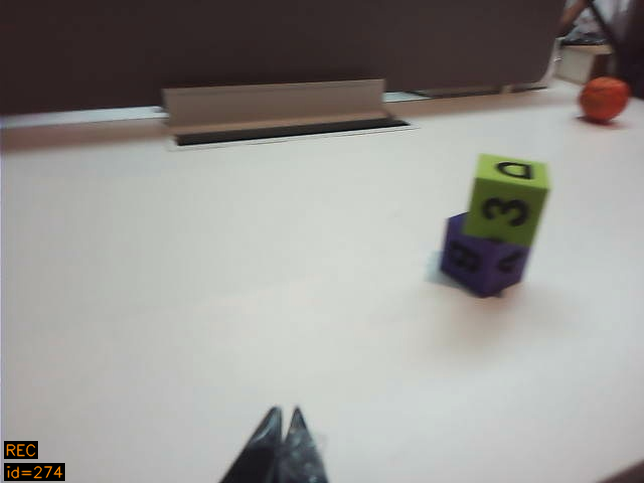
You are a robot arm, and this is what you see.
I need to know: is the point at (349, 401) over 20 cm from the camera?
Yes.

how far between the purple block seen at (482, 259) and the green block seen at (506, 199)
5.1 cm.

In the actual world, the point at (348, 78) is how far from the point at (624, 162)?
45.1 cm.

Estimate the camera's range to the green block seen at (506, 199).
32.9 cm.

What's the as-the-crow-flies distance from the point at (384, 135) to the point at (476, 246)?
39.3 cm.

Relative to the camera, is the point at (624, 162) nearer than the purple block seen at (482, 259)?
No.

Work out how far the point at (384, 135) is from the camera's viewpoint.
71.0 cm.

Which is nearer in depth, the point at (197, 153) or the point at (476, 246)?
The point at (476, 246).

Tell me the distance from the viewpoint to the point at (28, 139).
63.1 cm.

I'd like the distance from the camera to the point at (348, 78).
80.9 cm.

